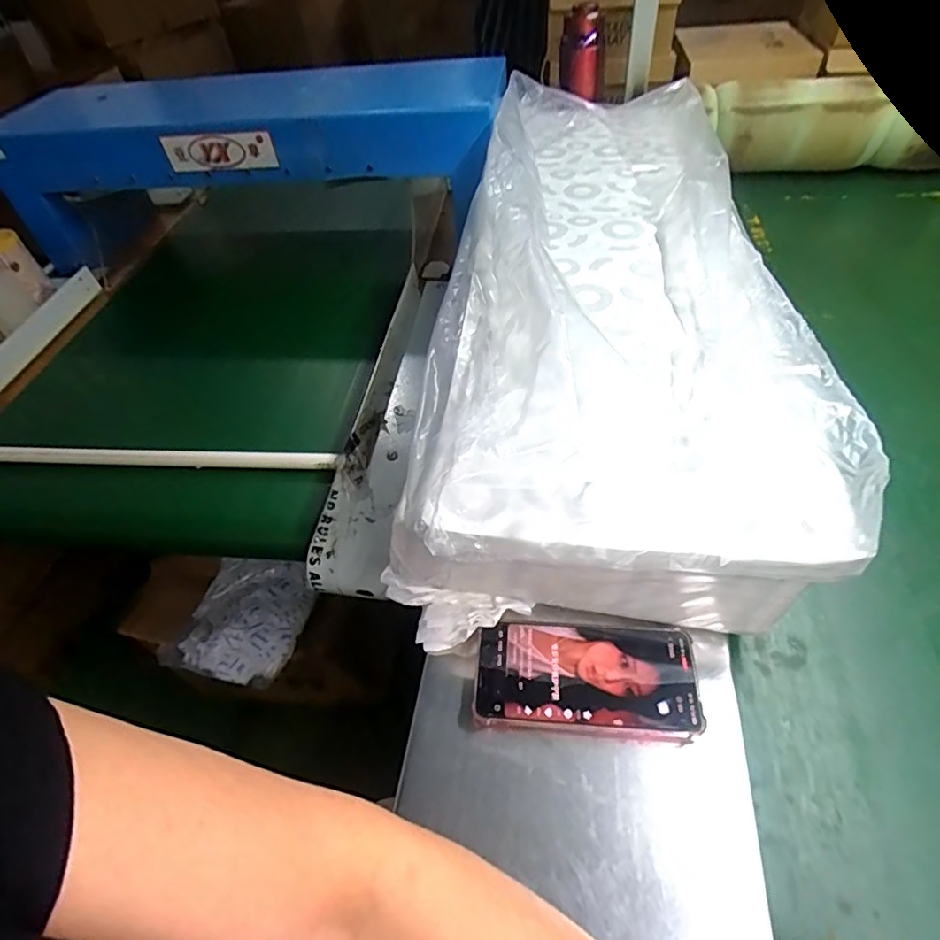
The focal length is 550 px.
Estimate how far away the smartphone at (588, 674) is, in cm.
41.2
